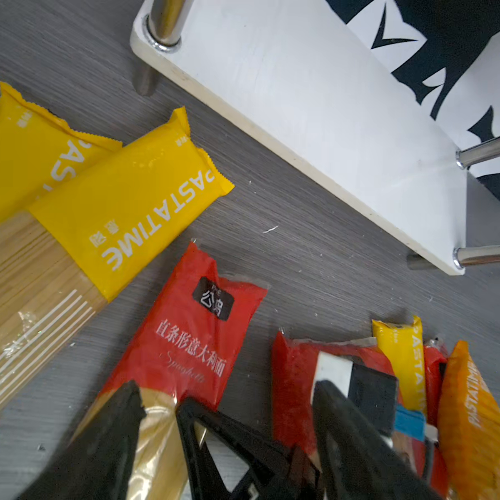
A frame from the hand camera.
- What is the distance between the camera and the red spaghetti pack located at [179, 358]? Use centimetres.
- 21.3 cm
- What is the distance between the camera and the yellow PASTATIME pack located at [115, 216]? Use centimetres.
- 20.8 cm
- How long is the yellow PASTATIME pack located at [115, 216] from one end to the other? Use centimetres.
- 13.5 cm
